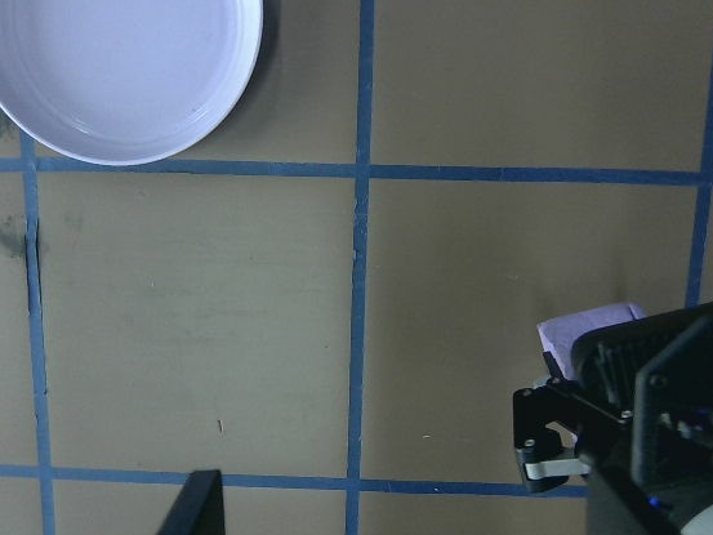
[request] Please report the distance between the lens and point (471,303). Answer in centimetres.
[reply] about 43.2 cm
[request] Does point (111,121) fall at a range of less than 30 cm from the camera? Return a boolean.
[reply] false
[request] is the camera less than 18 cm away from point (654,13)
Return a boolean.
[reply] false
